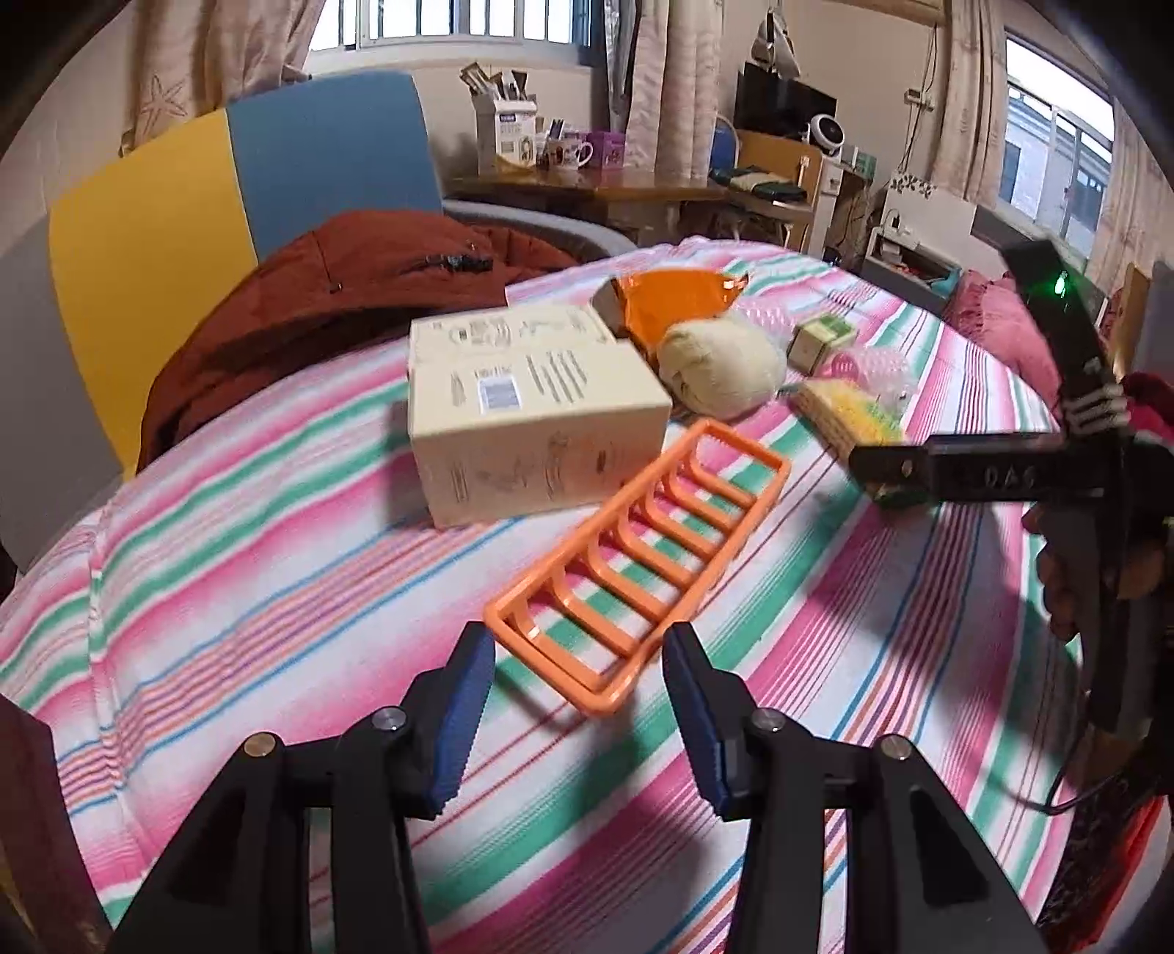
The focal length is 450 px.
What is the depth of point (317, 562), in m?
0.167
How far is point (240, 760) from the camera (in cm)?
5.5
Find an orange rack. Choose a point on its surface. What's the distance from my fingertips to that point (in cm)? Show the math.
Where the fingertips would meet: at (577, 629), depth ≈ 13.1 cm
Orange rack: at (639, 558), depth ≈ 17.4 cm
Forward = object depth − fingertip depth = 17.4 − 13.1 = 4.3 cm
Right of the fingertips ≈ 2.4 cm
Down from the fingertips ≈ -1.7 cm
Total distance = √(forward² + right² + down²) = √(4.3² + 2.4² + (-1.7)²) = 5.2 cm
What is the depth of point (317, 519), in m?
0.182
